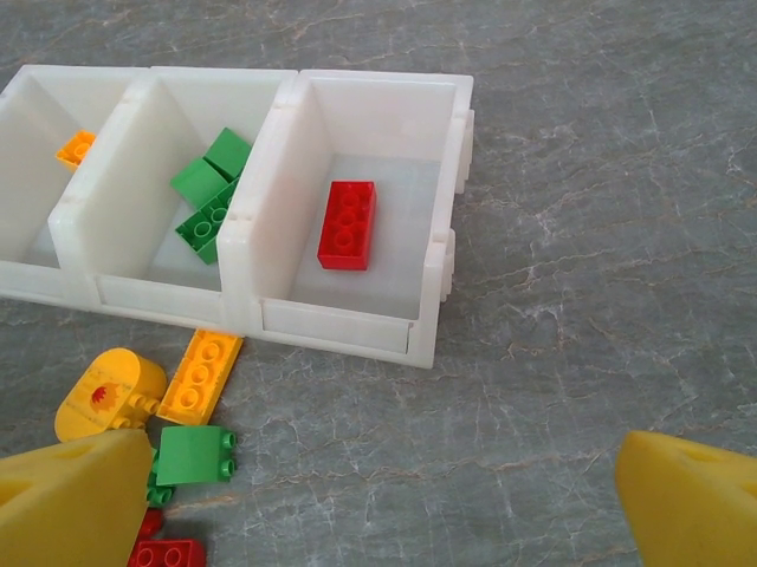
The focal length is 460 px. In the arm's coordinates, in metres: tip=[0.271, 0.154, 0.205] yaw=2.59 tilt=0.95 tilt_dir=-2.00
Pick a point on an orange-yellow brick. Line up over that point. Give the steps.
Orange-yellow brick: at (193, 395)
Going straight down, the gripper lands at: (441, 498)
Offset right in the image ≈ -0.156 m
Offset up in the image ≈ 0.061 m
Image right, in the arm's axes = (cos(yaw), sin(yaw)) = (cos(2.59), sin(2.59)) = (-0.852, 0.524)
Image up, in the arm's axes = (-sin(yaw), cos(yaw)) = (-0.524, -0.852)
Move = offset right × image right + offset up × image up = -0.156 × (-0.852, 0.524) + 0.061 × (-0.524, -0.852) = (0.101, -0.134) m
Goal = tip + move = (0.271, 0.154) + (0.101, -0.134) = (0.372, 0.020) m
Length of the move = √(0.101² + (-0.134)²) = 0.168 m
Already lined up (within 0.02 m)? 0.168 ≥ 0.02, so no
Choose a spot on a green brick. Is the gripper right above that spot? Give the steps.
Green brick: at (195, 454)
Going straight down, the gripper lands at: (441, 498)
Offset right in the image ≈ -0.138 m
Offset up in the image ≈ 0.023 m
Image right, in the arm's axes = (cos(yaw), sin(yaw)) = (cos(2.59), sin(2.59)) = (-0.852, 0.524)
Image up, in the arm's axes = (-sin(yaw), cos(yaw)) = (-0.524, -0.852)
Move = offset right × image right + offset up × image up = -0.138 × (-0.852, 0.524) + 0.023 × (-0.524, -0.852) = (0.106, -0.092) m
Goal = tip + move = (0.271, 0.154) + (0.106, -0.092) = (0.377, 0.062) m
Length of the move = √(0.106² + (-0.092)²) = 0.140 m
Lined up (within 0.02 m)? 0.140 ≥ 0.02, so no
